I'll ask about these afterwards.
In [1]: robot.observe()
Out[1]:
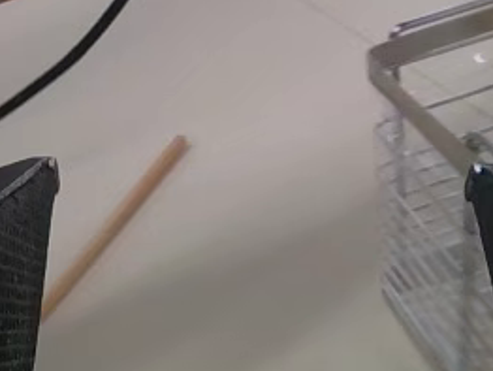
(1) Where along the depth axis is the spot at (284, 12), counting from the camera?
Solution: around 612 mm
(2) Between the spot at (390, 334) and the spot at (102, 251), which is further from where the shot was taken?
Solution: the spot at (102, 251)
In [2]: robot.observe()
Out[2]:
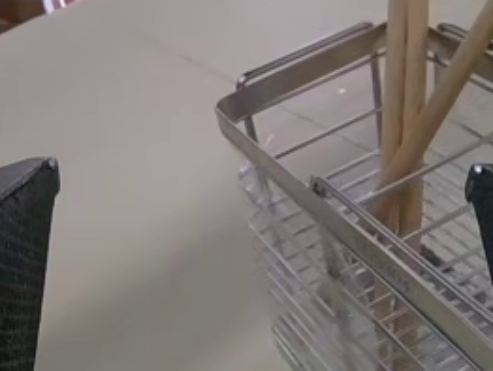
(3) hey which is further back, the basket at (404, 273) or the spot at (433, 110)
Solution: the spot at (433, 110)
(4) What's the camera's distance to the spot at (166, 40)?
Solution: around 655 mm
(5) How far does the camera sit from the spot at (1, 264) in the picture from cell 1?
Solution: around 75 mm
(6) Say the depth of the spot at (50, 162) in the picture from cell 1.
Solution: around 100 mm
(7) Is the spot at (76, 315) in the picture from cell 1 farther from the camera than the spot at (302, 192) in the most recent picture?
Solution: yes
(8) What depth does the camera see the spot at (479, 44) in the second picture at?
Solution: around 246 mm
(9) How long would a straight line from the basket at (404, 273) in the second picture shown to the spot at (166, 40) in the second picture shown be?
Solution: around 492 mm
